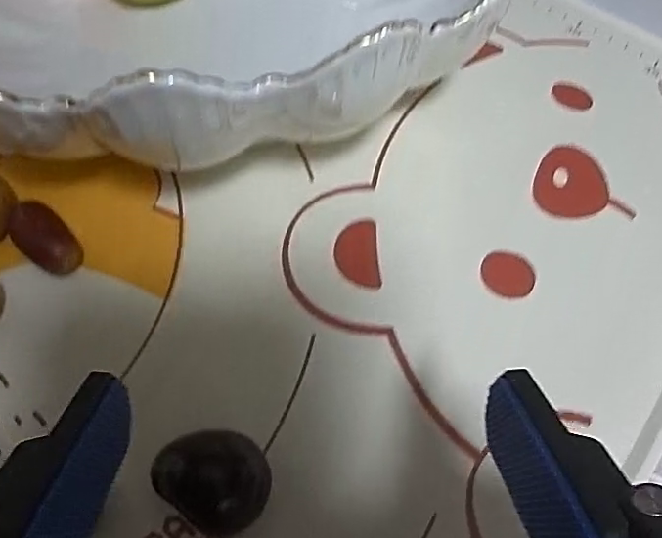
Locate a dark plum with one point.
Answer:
(213, 477)

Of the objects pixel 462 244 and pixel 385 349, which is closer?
pixel 385 349

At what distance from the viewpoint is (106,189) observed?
0.710 feet

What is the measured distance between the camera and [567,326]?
0.186 meters

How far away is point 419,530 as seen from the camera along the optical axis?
0.148 metres

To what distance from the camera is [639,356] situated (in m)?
0.179

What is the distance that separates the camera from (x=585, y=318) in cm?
18.7

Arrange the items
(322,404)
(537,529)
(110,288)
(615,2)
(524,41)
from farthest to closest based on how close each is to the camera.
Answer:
(615,2) → (524,41) → (110,288) → (322,404) → (537,529)

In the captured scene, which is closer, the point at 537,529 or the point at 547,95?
the point at 537,529

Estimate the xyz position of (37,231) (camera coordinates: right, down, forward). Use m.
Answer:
(-0.098, -0.011, 0.184)

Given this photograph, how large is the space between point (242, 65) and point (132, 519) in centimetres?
18.7

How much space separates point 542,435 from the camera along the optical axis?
92 millimetres

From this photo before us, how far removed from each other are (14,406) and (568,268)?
0.614ft

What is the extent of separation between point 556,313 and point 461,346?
0.118 feet

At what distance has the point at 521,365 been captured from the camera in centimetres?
17.7

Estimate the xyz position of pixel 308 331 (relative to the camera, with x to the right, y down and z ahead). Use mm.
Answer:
(-7, 19, 184)

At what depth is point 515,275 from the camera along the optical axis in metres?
0.197

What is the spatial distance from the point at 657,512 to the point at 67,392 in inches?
6.21
